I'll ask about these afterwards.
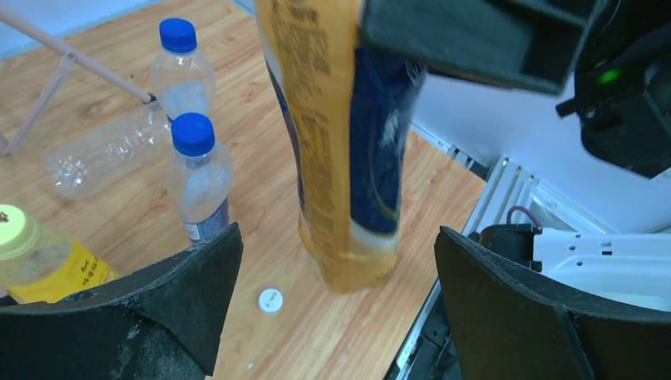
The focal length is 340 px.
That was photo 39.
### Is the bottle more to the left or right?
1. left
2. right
1.

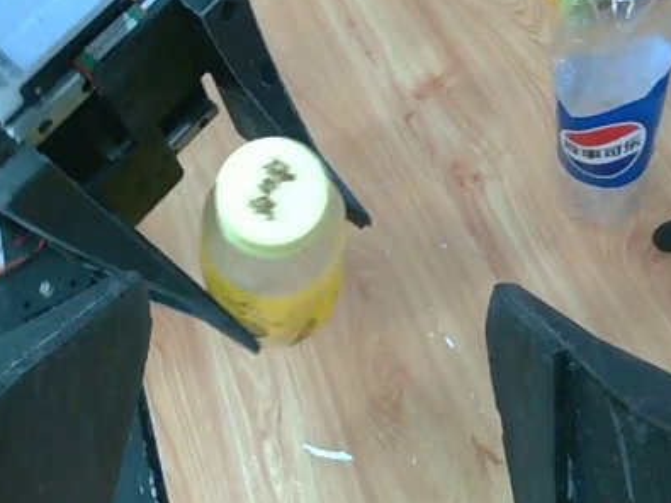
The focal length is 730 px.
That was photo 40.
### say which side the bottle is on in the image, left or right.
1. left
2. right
2.

